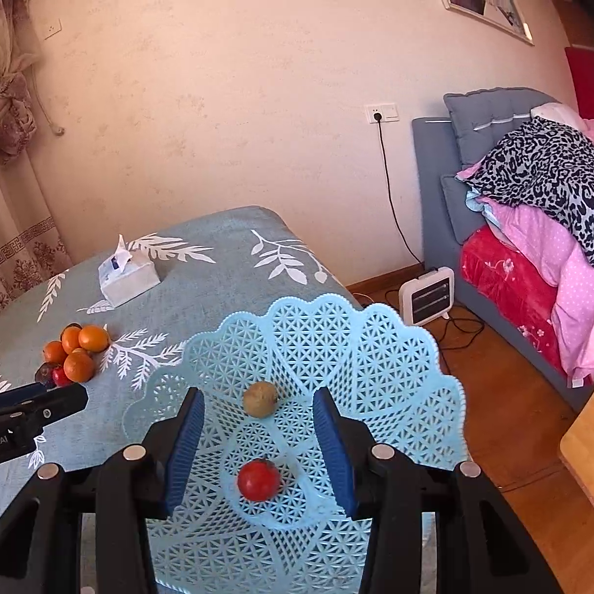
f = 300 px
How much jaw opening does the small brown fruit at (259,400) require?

roughly 2.7 centimetres

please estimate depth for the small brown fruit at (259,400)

The depth is 21.8 centimetres.

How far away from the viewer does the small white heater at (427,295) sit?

Depth: 116.9 centimetres.

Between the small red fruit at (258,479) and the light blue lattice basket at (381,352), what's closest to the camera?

Closer: the small red fruit

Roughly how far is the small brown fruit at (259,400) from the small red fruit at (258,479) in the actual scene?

Just about 6.7 centimetres.

